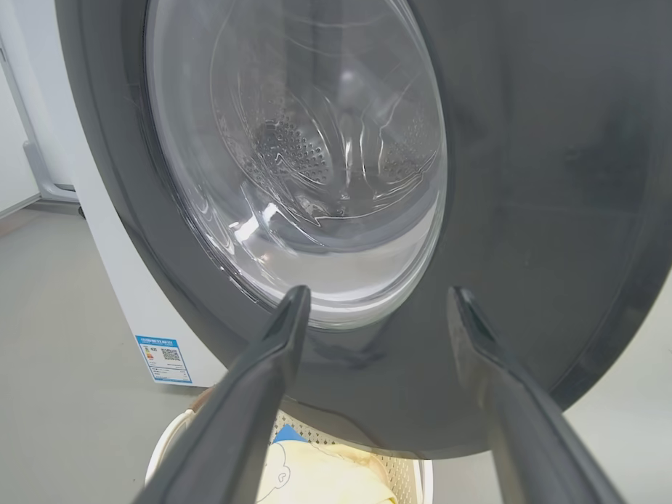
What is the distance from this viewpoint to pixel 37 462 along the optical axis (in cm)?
54.7

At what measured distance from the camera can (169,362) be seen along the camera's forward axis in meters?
0.589

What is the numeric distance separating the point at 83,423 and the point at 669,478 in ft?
3.015

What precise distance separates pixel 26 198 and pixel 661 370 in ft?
5.660

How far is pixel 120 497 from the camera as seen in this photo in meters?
0.505

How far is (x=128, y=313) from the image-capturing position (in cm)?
54.1

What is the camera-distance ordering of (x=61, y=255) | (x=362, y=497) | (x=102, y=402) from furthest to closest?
(x=61, y=255) → (x=102, y=402) → (x=362, y=497)

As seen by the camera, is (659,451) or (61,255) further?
(61,255)

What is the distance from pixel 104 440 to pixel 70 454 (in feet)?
0.148

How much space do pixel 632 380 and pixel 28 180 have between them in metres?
1.661

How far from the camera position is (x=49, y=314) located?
816 millimetres

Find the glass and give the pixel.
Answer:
[305, 150]

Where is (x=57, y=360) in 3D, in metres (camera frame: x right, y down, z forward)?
(-0.516, 0.202, 0.709)

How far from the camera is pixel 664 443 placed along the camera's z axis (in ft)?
1.731

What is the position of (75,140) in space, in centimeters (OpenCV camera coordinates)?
(-27.6, -11.9, 40.1)

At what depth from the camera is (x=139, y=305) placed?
0.528 metres

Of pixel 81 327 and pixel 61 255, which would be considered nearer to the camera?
pixel 81 327

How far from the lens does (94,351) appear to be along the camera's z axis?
0.724 m
